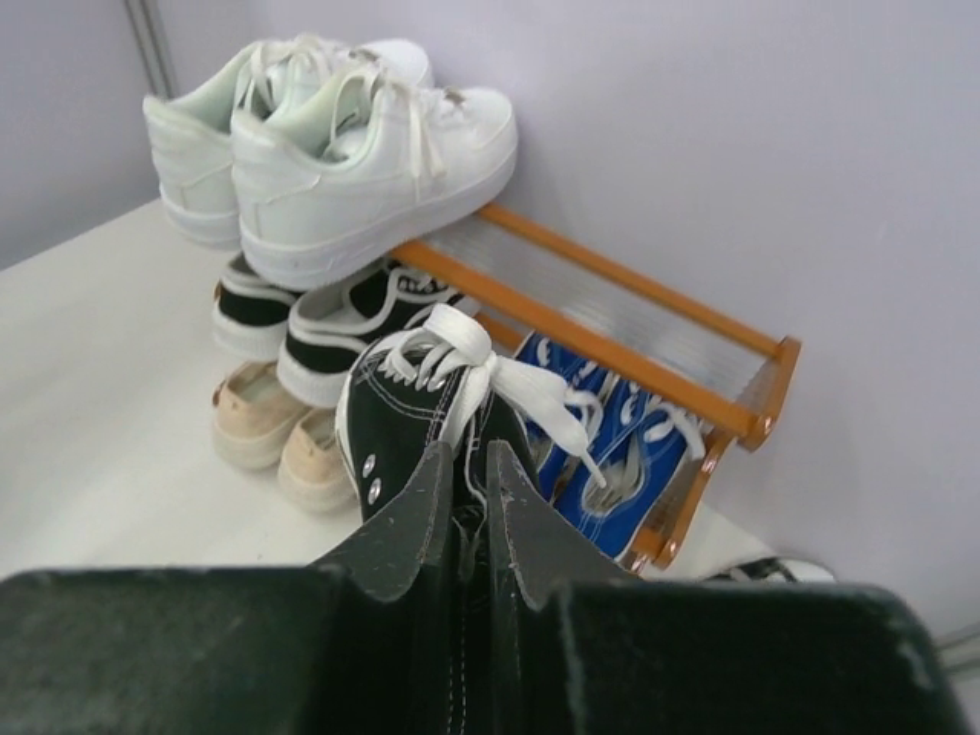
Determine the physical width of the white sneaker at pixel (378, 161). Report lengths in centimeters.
12.1 centimeters.
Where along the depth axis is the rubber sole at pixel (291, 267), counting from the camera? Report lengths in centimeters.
40.9 centimeters.
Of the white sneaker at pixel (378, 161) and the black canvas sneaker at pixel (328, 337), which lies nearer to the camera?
The white sneaker.
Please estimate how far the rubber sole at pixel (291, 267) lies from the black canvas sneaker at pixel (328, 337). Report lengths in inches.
3.3 inches.
